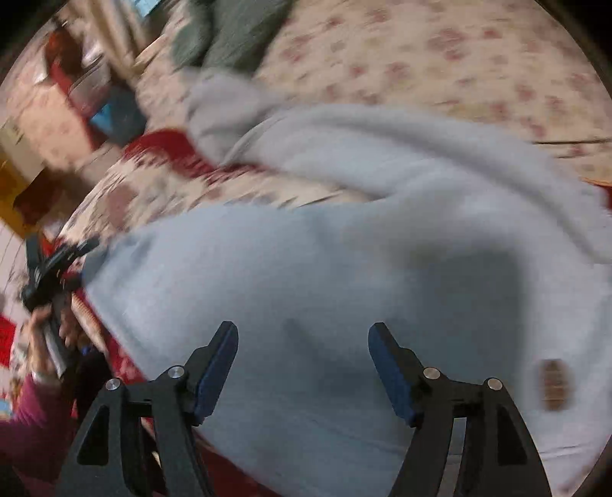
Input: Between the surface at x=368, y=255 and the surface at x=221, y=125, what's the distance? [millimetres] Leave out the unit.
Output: 369
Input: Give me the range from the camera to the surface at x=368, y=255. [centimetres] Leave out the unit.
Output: 15.7
